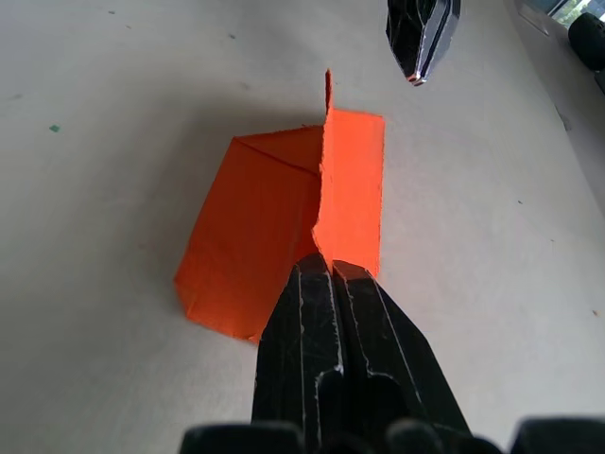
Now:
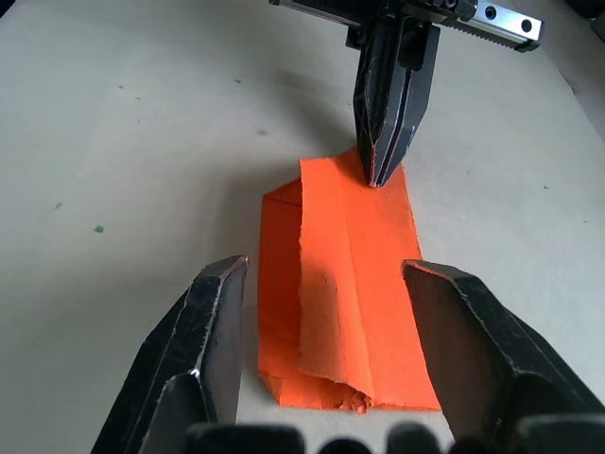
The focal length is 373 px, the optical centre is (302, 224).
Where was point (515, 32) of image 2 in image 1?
moved
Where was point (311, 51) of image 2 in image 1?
[313, 29]
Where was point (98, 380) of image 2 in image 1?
[14, 260]
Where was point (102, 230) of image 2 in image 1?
[58, 129]
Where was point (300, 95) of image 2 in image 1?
[292, 63]
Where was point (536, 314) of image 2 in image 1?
[487, 310]
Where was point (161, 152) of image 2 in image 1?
[138, 77]
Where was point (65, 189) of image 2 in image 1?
[30, 84]
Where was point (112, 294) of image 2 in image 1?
[53, 187]
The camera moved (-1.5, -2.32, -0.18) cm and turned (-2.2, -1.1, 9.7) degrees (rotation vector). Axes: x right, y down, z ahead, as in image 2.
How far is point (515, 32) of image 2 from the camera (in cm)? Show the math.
Match in image 1: it moved, so can't triangulate
Estimated depth ≈ 15.9 cm
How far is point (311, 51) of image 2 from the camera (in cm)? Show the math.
Match in image 1: (313, 29)
Lens distortion: small
Without the rotation = (313, 29) rotated by (2.2, 1.1, -9.7) degrees = (285, 11)
Disparity in y = 11 − 51 = -40 px
Pixels from centre = 11 − 224 = -213 px
Depth = (focal length × move down − pixels from centre × move ahead) / disparity = (373 × (-2.32) − (-213) × (-0.18)) / (-40) = (-865.36 − 38.34) / (-40) = -903.7 / (-40) = 22.6 cm
